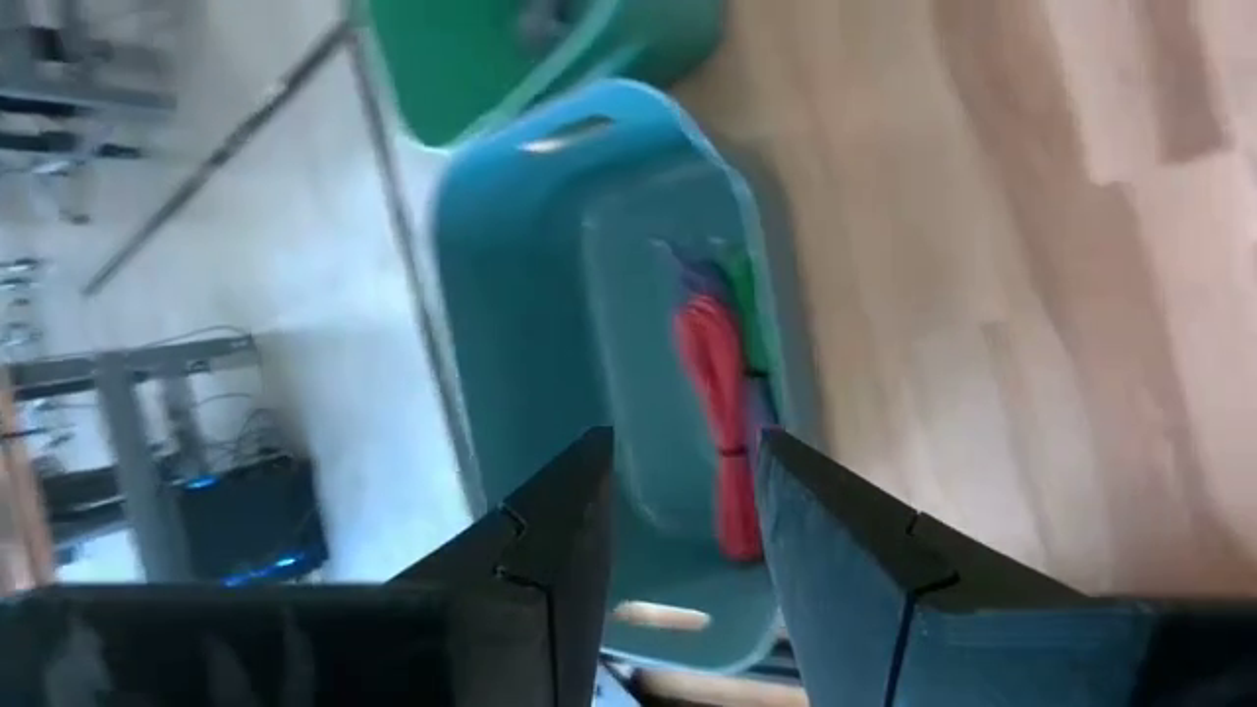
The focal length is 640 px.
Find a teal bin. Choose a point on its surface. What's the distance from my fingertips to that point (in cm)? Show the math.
Where the fingertips would meet: pixel (692, 470), depth ≈ 11.0 cm
Teal bin: pixel (600, 183), depth ≈ 41.0 cm
Forward = object depth - fingertip depth = 41.0 - 11.0 = 30.0 cm
Right of the fingertips ≈ -3.2 cm
Down from the fingertips ≈ -13.2 cm
Straight-line distance = sqrt(forward^2 + right^2 + down^2) = sqrt(30.0^2 + (-3.2)^2 + (-13.2)^2) = 32.9 cm
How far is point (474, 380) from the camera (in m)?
0.383
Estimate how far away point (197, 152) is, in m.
2.876
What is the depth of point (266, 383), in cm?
277.2
